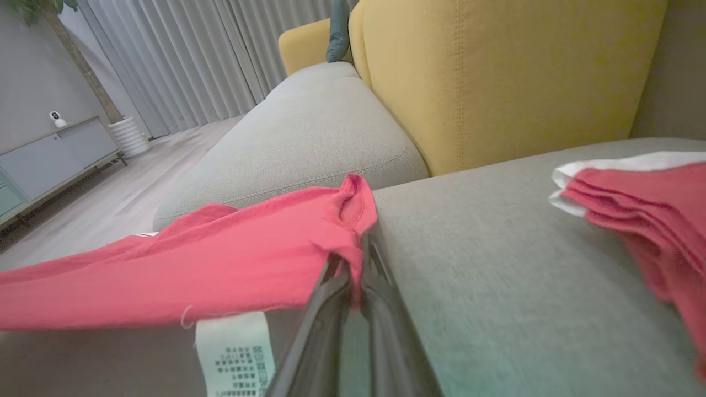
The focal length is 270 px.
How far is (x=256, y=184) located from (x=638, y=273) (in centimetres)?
50.5

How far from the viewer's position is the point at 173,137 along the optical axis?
334.7 centimetres

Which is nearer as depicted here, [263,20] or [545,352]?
[545,352]

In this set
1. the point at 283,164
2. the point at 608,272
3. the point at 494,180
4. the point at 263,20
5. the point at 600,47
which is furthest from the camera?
the point at 263,20

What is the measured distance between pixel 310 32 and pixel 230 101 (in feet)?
5.416

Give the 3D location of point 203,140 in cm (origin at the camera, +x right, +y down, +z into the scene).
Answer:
(-149.6, -79.9, 268.4)

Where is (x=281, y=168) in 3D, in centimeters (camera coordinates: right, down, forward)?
(-13.8, -9.9, 51.7)

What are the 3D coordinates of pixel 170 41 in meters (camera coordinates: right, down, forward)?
(-2.079, -2.043, 2.996)

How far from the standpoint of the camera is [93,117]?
7.669 feet

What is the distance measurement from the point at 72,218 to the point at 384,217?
2410 mm

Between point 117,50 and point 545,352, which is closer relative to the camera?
point 545,352

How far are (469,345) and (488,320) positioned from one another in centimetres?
2.0

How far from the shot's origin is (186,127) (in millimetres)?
3543

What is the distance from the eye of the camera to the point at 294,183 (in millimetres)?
490

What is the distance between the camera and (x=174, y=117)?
346.1 centimetres

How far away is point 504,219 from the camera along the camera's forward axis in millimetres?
218

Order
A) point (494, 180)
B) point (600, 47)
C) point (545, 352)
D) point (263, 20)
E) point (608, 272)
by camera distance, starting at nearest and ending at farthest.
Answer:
point (545, 352) → point (608, 272) → point (494, 180) → point (600, 47) → point (263, 20)

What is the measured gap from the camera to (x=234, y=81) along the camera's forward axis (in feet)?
10.755

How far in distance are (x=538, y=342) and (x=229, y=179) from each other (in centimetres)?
53.7

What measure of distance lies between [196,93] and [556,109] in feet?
13.006

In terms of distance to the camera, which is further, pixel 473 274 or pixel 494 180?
pixel 494 180

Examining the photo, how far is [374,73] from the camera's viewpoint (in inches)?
41.75

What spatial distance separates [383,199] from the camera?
29.6 centimetres
